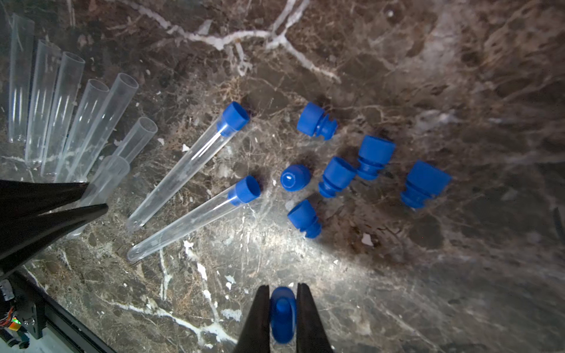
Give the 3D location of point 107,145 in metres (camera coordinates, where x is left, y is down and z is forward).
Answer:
(0.177, -0.034, 0.203)

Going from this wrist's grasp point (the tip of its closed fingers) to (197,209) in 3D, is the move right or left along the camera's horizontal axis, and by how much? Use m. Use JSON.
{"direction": "left", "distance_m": 0.065}

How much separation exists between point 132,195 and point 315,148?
0.614 ft

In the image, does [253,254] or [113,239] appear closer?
[253,254]

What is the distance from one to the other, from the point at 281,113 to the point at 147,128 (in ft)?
0.423

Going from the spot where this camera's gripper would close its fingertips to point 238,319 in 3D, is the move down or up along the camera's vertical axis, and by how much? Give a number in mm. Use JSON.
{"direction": "down", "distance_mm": 57}

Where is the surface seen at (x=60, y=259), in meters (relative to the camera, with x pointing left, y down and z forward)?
(0.305, 0.101, 0.274)

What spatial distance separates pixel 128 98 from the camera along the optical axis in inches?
7.10

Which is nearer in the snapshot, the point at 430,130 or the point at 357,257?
the point at 430,130

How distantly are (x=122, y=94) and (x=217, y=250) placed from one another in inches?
6.28

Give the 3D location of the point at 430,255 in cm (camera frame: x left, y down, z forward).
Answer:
(-8.2, 3.8, 10.7)

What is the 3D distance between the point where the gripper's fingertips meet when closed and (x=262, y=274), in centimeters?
5.9

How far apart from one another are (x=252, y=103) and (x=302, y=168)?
5.7 cm

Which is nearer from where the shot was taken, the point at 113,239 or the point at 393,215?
the point at 393,215

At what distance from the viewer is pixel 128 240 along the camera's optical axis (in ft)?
0.688

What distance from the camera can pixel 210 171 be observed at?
0.157m

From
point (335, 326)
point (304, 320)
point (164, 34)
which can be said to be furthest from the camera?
point (164, 34)

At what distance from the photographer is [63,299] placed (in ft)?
0.939

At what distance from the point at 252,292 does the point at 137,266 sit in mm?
140

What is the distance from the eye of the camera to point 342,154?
11.8cm

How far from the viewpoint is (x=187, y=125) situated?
0.160 meters

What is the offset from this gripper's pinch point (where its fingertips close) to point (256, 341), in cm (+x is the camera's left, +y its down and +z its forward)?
(0.8, -0.4, -3.3)

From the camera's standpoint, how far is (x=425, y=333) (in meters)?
0.113

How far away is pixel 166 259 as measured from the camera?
0.190 m

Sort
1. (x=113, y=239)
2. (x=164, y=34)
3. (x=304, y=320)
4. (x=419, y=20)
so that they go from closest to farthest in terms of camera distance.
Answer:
(x=304, y=320) < (x=419, y=20) < (x=164, y=34) < (x=113, y=239)

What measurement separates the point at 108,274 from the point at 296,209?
25.7cm

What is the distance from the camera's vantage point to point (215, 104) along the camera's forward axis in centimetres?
14.7
